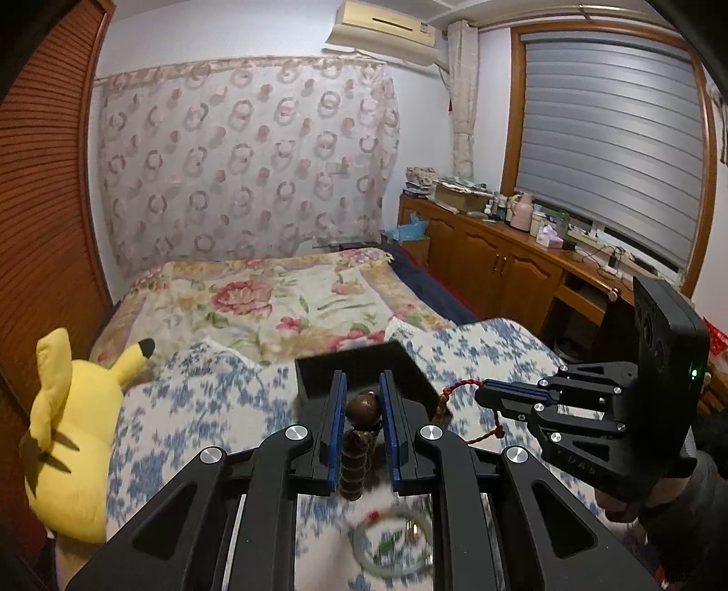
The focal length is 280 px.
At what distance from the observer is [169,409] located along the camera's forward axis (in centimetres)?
27.1

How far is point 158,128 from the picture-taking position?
3.942 feet

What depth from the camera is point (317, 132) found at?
1.725m

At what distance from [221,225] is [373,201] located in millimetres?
1204

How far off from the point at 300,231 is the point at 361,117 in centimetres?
102.5

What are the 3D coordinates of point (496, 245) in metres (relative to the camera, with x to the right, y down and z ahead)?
(0.779, -0.379, 1.489)

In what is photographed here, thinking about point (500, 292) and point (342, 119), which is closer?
point (500, 292)

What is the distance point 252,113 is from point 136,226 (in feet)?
3.768

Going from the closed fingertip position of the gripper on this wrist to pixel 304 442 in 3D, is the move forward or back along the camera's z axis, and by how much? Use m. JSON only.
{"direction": "back", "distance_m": 0.055}

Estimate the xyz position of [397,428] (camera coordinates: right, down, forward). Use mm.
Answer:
(11, 38, 83)

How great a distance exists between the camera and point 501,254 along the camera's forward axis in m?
1.460

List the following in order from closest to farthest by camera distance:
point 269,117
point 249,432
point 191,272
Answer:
point 249,432 < point 191,272 < point 269,117

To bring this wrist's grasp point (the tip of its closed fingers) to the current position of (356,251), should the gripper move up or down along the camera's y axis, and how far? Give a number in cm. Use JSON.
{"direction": "up", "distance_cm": 36.0}

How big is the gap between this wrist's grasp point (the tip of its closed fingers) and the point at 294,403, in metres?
0.217

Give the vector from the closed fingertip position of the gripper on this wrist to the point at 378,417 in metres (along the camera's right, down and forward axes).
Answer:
(0.006, 0.008, -0.025)

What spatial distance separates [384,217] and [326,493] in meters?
2.361

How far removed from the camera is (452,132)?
2018 mm

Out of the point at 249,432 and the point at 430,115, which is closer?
the point at 249,432

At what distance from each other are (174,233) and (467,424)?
2.109 metres

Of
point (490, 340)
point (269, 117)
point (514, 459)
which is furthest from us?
point (269, 117)

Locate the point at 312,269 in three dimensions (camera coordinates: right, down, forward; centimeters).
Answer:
(-24.7, -19.4, 132.7)

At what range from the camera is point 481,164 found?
6.169ft

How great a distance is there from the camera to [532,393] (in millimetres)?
162

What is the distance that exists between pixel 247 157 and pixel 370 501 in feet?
6.704

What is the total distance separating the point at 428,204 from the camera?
196.5 cm

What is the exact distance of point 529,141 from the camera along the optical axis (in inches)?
58.33

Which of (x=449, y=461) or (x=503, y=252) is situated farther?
(x=503, y=252)
